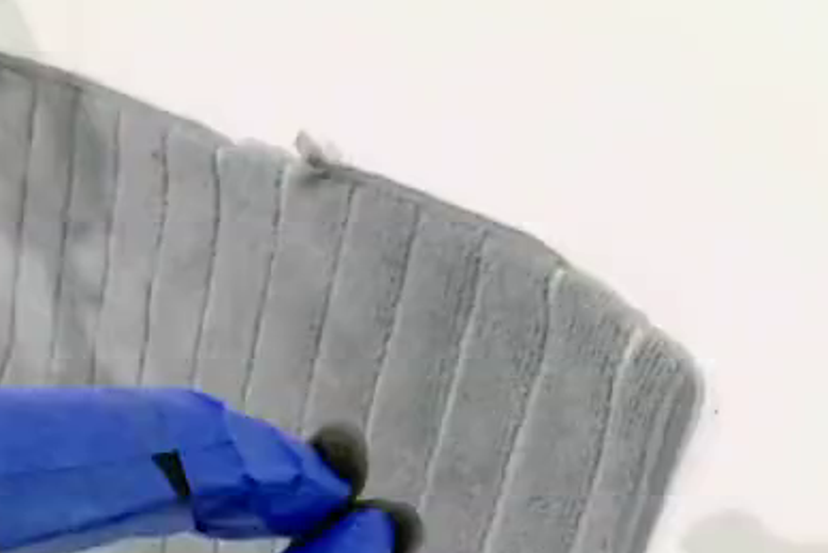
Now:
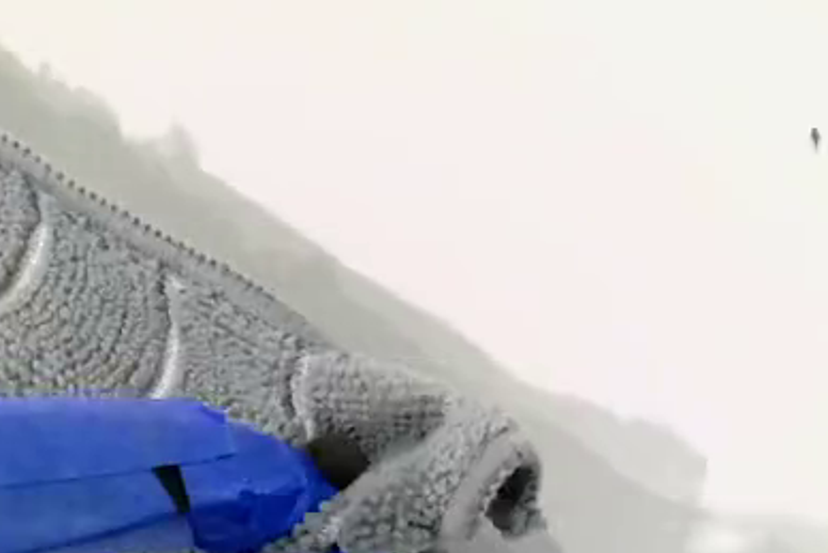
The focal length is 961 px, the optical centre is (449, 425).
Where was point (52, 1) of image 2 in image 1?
out of view
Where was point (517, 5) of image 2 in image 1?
out of view
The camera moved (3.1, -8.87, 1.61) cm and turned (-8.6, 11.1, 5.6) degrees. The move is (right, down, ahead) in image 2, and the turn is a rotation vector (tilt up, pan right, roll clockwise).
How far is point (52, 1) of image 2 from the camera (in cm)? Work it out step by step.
In image 1: out of view, so can't triangulate
Depth by eye ≈ 19.7 cm
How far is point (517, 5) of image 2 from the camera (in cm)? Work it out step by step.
In image 1: out of view, so can't triangulate
Depth by eye ≈ 16.3 cm
